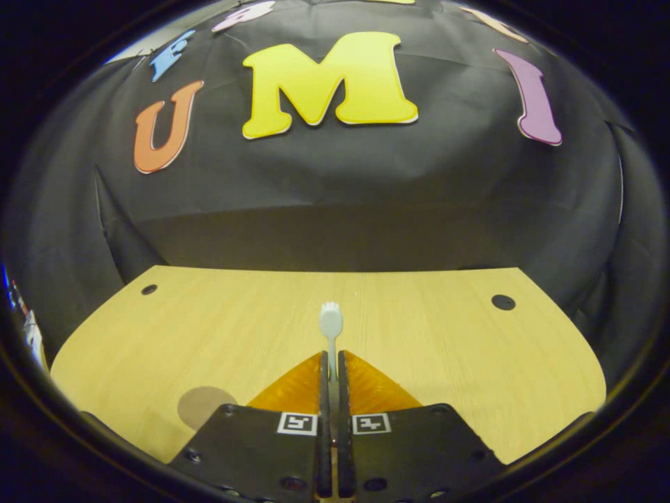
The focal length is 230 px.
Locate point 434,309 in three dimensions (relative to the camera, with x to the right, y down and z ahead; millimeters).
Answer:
(176, 115, 356)

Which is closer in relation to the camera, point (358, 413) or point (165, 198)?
point (358, 413)

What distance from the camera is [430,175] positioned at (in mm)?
359

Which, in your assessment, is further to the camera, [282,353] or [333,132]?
[333,132]

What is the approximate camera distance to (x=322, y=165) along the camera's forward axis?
38.5 centimetres

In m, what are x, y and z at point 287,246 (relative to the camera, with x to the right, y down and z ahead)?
(-0.105, -0.012, 0.481)

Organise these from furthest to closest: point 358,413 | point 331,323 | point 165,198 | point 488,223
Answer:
point 165,198 → point 488,223 → point 331,323 → point 358,413

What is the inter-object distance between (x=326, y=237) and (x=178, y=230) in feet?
1.314

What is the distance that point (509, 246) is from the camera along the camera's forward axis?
1.328ft

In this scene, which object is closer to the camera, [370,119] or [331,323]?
[331,323]

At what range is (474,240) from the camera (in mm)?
414

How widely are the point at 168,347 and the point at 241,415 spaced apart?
0.344m

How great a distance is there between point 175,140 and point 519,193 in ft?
2.653

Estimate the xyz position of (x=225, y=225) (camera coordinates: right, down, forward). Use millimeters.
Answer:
(-251, -70, 469)

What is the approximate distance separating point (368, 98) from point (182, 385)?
1.999 feet

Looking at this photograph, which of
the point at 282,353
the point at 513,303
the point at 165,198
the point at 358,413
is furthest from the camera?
the point at 165,198

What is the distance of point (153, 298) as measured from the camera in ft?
1.305

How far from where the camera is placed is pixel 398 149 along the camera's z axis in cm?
34.9

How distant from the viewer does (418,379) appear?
0.226 metres

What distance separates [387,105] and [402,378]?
1.608 feet

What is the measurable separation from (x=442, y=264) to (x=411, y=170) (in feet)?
0.798

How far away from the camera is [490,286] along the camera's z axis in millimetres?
391

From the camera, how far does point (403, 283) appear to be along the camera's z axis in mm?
443
